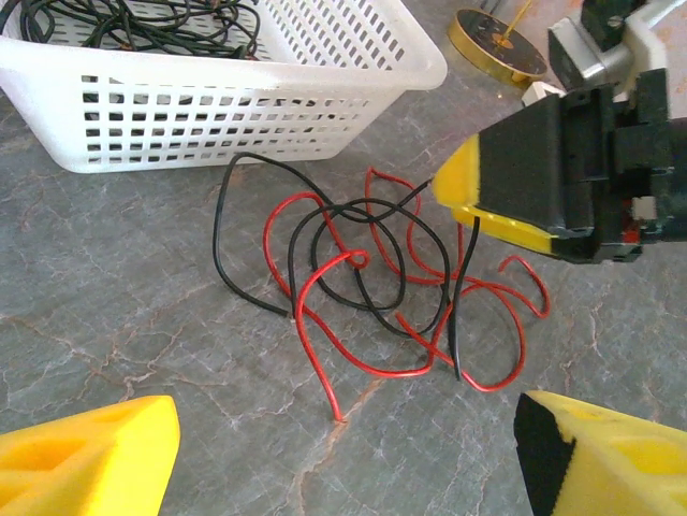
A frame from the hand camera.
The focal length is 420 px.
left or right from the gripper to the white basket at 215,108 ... left
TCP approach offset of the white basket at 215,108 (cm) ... 16.3
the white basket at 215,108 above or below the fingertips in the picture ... above
